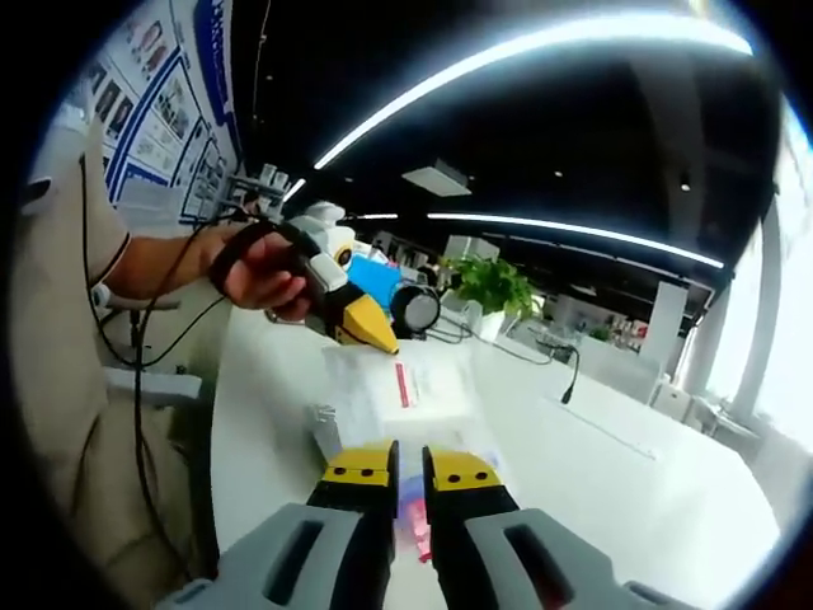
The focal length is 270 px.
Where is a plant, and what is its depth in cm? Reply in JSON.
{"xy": [496, 285], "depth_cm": 94.8}
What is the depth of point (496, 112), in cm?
210.6
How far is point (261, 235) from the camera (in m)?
0.23
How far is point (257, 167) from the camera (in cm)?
443.9
